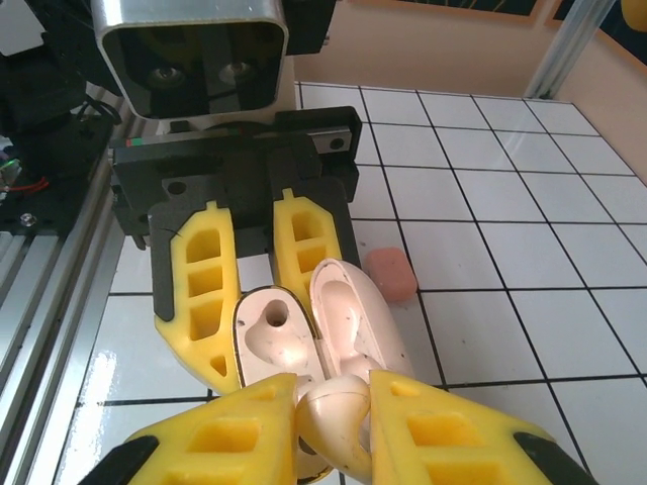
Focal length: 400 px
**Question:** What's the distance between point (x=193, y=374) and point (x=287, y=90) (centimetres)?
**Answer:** 11

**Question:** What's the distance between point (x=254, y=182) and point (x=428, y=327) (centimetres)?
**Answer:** 29

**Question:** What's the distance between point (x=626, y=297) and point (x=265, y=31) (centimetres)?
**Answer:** 51

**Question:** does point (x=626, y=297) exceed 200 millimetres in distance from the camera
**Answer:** yes

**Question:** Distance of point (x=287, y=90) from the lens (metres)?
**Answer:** 0.15

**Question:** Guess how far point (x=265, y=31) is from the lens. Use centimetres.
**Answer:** 9

